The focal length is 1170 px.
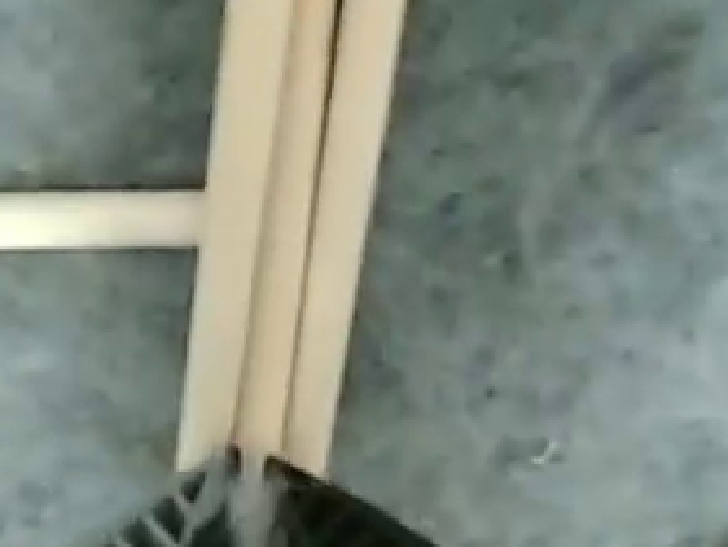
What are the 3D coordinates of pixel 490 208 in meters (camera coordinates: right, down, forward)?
(0.013, -0.007, 0.121)

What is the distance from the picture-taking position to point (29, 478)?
133 millimetres

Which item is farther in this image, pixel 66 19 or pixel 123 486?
pixel 123 486

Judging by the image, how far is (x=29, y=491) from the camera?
0.440ft

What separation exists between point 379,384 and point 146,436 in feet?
0.089

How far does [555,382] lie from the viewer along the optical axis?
0.130 metres

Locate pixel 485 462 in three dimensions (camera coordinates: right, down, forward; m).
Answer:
(0.014, 0.022, 0.134)

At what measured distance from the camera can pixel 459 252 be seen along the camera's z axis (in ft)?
0.405

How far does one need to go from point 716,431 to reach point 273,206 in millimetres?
57

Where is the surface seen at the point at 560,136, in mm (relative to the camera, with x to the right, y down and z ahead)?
(20, -14, 118)

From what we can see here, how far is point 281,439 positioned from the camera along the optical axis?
12.5 cm

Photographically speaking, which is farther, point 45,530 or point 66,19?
point 45,530

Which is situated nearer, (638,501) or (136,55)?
(136,55)

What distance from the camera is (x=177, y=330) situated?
126 millimetres

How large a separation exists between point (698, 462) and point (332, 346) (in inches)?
1.78

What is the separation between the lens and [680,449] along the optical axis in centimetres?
13.4

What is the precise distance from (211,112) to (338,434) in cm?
3.9

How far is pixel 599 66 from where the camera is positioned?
116mm

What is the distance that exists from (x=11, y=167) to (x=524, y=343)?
57mm

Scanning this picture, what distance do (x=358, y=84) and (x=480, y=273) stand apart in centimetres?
2.5

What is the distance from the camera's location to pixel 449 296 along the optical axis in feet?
0.411
